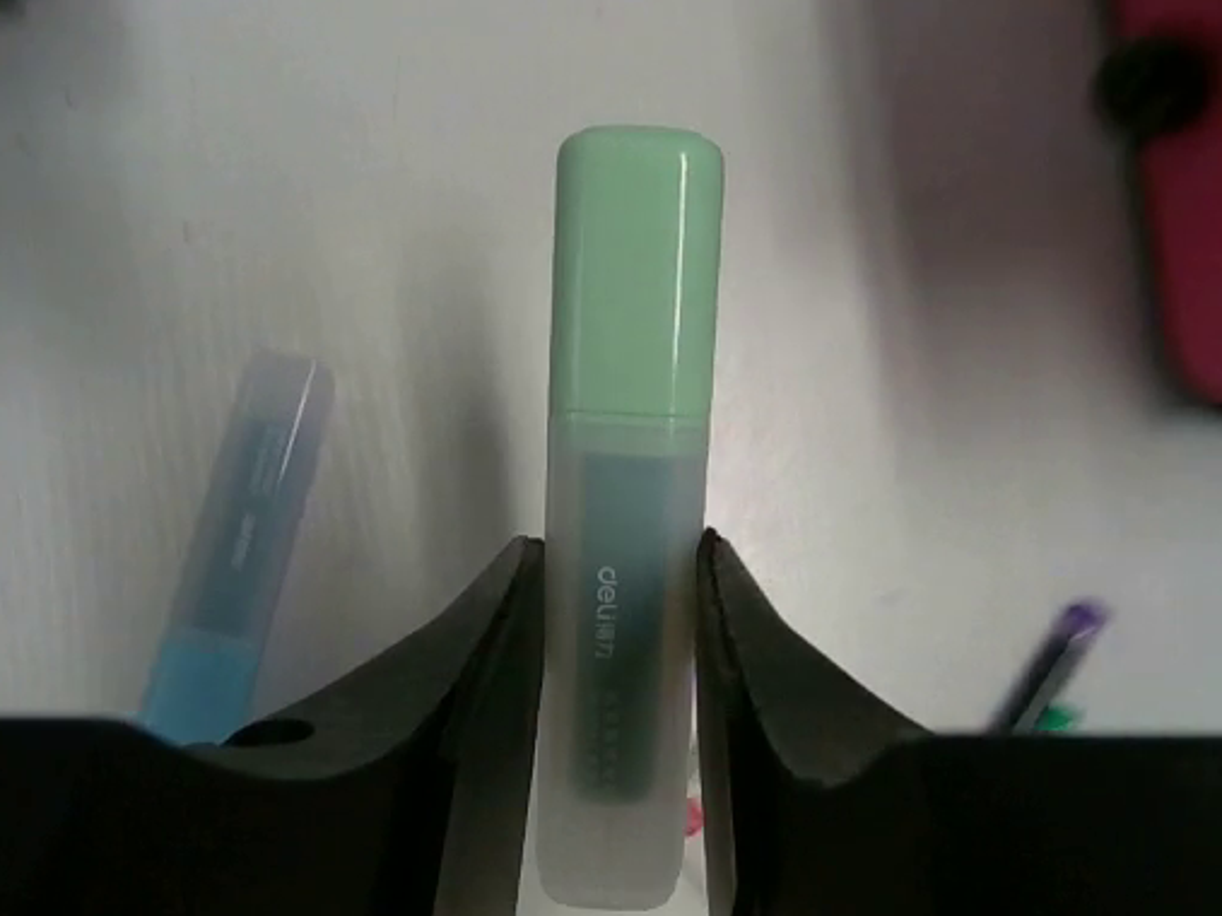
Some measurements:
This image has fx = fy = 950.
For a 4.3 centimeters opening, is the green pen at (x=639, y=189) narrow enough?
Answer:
yes
